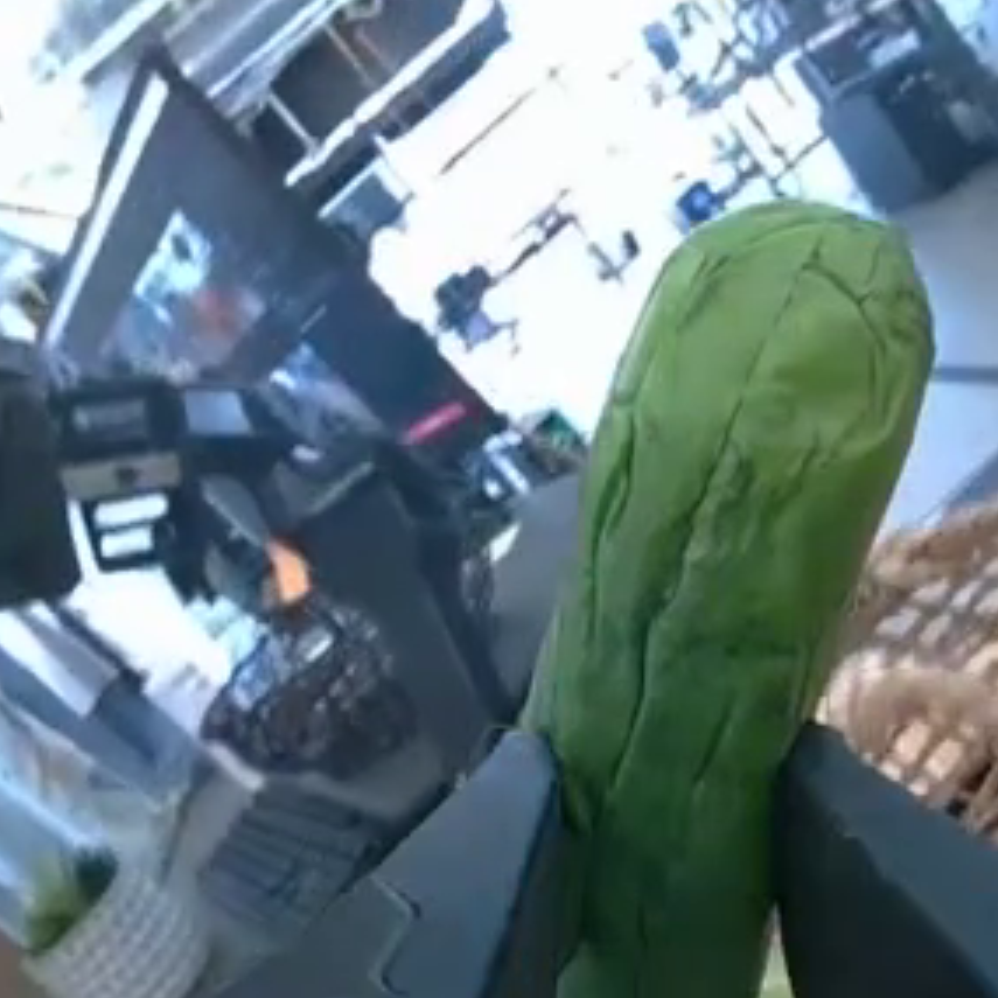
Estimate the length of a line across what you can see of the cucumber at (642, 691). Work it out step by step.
Actual size ≈ 2.5 cm
Edges: (539, 662), (795, 734)
Size in pixels = sqrt((795 - 539)^2 + (734 - 662)^2) = 266 px
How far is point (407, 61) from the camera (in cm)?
452.8
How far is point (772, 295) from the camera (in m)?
0.097
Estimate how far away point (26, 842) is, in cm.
452.8
